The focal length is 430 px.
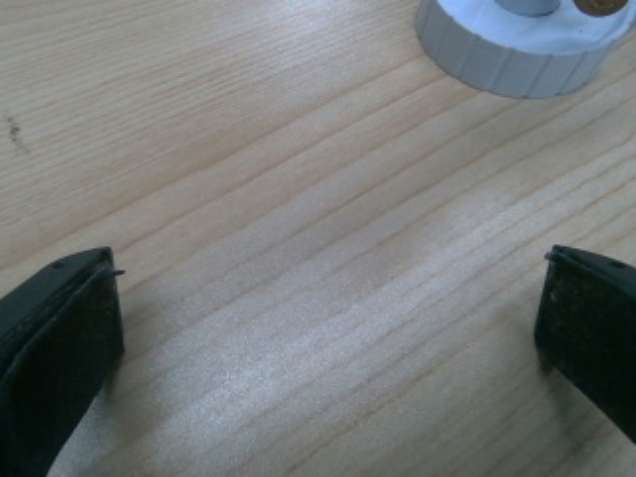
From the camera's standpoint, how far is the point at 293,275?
102 millimetres

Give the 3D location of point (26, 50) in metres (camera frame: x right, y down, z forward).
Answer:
(-0.093, -0.060, 0.130)

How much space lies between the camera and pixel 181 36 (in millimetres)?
136

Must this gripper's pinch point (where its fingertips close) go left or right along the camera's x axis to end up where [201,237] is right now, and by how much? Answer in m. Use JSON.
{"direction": "left", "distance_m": 0.028}

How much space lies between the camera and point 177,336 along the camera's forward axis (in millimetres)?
93

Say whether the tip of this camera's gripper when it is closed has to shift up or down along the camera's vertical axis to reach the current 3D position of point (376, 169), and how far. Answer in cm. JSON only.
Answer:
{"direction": "up", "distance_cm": 2.6}

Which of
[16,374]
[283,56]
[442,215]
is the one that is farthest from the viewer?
[283,56]

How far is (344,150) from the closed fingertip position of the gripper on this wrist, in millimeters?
33

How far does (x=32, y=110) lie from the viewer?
0.119m

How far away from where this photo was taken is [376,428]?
88 millimetres

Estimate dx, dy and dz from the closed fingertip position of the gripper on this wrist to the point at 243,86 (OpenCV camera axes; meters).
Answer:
(-0.022, -0.053, 0.014)

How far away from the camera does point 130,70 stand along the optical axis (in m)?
0.128

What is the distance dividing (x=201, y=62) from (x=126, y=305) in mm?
79

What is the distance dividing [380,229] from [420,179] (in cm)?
1.9

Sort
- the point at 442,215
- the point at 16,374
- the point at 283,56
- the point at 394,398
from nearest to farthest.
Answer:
the point at 16,374 → the point at 394,398 → the point at 442,215 → the point at 283,56

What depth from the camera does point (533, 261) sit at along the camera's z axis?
0.107m

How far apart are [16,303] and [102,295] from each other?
0.051 feet

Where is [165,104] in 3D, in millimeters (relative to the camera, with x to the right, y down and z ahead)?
(-45, -39, 123)

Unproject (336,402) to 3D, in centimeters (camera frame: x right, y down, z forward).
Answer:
(0.4, 3.4, 8.9)

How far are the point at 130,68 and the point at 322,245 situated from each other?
0.275 ft

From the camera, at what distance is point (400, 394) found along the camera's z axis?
0.299 feet

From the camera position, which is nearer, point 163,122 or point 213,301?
point 213,301

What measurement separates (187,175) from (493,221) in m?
0.079

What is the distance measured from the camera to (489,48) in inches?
4.83

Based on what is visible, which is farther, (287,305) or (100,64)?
(100,64)

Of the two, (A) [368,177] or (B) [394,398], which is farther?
(A) [368,177]
